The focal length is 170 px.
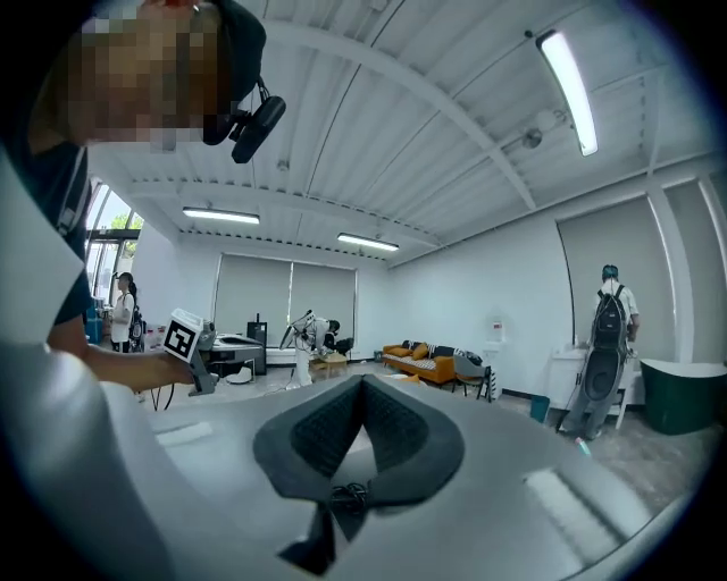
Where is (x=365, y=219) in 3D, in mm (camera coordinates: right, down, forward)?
(26, -1106, 2613)

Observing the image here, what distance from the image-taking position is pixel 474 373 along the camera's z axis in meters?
1.757

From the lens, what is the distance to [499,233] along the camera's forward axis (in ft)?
7.853

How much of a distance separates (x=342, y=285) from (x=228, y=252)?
2965mm

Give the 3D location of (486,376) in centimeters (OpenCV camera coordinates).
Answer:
(154.0, 109.1, 174.4)

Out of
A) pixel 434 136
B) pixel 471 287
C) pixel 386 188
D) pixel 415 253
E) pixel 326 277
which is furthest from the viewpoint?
pixel 326 277

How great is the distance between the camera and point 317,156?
152.1 centimetres

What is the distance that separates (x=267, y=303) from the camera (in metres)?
3.788

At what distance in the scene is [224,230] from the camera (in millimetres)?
2980

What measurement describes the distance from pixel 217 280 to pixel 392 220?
401.5 centimetres

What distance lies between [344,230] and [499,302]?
3062mm

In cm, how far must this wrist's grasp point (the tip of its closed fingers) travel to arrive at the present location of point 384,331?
493.0

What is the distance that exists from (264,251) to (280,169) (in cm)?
255.2

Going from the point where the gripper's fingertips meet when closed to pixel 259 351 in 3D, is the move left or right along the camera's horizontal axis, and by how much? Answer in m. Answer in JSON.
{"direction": "left", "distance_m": 0.207}

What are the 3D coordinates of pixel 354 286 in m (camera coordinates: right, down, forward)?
(-0.241, -0.073, 4.779)

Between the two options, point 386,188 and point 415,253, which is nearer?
point 386,188

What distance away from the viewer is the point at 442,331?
330.3 cm

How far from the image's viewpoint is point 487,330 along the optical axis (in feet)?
7.585

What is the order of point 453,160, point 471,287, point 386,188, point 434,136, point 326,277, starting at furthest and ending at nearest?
point 326,277 > point 471,287 > point 386,188 > point 453,160 > point 434,136

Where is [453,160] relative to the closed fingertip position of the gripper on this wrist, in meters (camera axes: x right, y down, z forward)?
(0.998, -1.469, 1.394)

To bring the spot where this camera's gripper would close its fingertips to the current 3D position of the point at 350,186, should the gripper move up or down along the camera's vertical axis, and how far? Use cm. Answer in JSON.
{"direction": "up", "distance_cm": 139.1}

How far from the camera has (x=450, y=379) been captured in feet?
8.820

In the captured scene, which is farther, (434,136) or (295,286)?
(295,286)

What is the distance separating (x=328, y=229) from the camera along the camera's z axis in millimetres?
3255

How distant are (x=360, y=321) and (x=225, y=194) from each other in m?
4.005

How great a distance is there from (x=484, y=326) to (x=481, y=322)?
0.089 metres

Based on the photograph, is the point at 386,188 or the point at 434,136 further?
the point at 386,188
